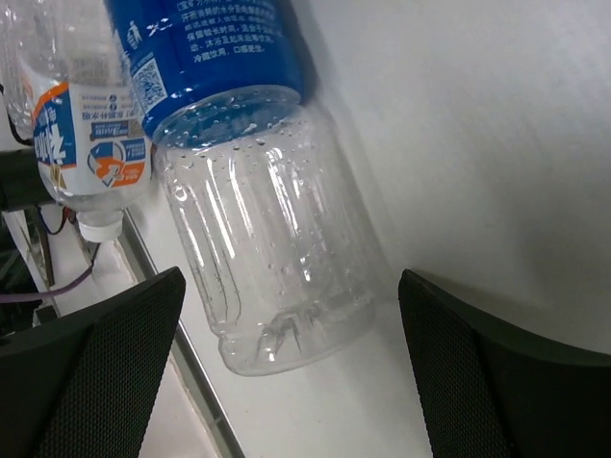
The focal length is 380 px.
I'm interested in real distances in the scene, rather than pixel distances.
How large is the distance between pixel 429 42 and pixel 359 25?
0.028m

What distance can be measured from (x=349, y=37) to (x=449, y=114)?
0.158 ft

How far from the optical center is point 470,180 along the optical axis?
0.401 ft

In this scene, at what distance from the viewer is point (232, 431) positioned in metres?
0.309

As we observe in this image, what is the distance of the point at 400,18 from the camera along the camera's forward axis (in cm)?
12.3

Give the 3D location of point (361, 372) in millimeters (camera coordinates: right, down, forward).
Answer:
(27, 70, 182)

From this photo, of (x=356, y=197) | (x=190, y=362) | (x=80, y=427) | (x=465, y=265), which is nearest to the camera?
(x=80, y=427)

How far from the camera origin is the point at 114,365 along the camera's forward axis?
98 millimetres

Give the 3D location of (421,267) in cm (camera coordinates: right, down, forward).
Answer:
(4.4, 1.4, 14.3)

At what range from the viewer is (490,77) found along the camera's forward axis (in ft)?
0.362

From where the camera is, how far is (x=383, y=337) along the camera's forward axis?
0.545 feet

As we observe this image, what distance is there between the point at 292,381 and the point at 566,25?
0.680 ft

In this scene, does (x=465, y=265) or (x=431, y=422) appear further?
(x=465, y=265)

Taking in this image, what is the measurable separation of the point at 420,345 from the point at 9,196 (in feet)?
1.354

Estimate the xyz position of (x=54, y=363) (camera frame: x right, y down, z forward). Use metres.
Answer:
(-0.051, 0.027, 0.075)

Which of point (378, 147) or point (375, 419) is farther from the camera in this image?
point (375, 419)

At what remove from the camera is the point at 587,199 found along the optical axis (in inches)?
4.00

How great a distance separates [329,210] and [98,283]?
389 millimetres

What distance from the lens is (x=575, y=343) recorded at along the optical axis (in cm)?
11.3

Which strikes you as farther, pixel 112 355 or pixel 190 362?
pixel 190 362

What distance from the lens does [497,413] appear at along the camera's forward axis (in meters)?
0.072

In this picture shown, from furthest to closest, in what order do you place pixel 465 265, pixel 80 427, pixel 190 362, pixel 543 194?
pixel 190 362 > pixel 465 265 > pixel 543 194 > pixel 80 427

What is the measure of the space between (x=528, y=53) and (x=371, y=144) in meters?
0.057
